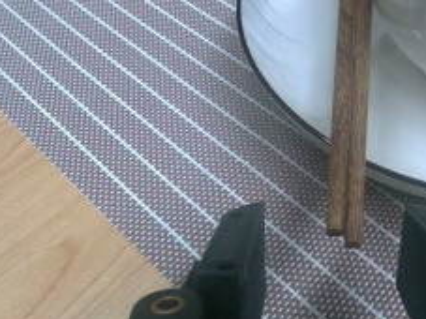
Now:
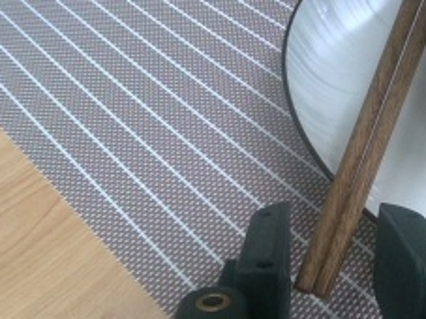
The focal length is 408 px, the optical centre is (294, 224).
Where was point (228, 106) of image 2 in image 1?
[189, 58]
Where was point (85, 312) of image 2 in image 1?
[46, 237]
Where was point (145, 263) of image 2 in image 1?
[106, 194]
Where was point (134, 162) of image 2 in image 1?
[98, 107]
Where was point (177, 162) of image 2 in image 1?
[140, 106]
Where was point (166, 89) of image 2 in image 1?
[131, 43]
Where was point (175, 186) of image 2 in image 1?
[137, 127]
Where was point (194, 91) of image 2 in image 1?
[158, 45]
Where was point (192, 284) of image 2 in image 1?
[151, 211]
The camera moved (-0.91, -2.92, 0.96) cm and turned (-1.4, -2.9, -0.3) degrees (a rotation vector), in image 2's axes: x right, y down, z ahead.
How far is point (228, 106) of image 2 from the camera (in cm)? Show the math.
In image 1: (189, 58)
Lens distortion: small
With the camera's turn undone = (189, 58) rotated by (1.4, 2.9, 0.3) degrees = (211, 48)
Shift in y = 48 - 106 = -58 px
Pixels from centre = 48 - 224 = -176 px
Depth = (focal length * move down - pixels from centre * move ahead) / shift = (408 * (-2.92) - (-176) * 0.96) / (-58) = (-1191.36 - (-168.96)) / (-58) = -1022.4 / (-58) = 17.6 cm
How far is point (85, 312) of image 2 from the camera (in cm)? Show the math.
In image 1: (46, 237)
Lens distortion: small
With the camera's turn undone = (46, 237) rotated by (1.4, 2.9, 0.3) degrees = (74, 226)
Shift in y = 226 - 312 = -86 px
Pixels from centre = 226 - 224 = 2 px
Depth = (focal length * move down - pixels from centre * move ahead) / shift = (408 * (-2.92) - 2 * 0.96) / (-86) = (-1191.36 - 1.92) / (-86) = -1193.28 / (-86) = 13.9 cm
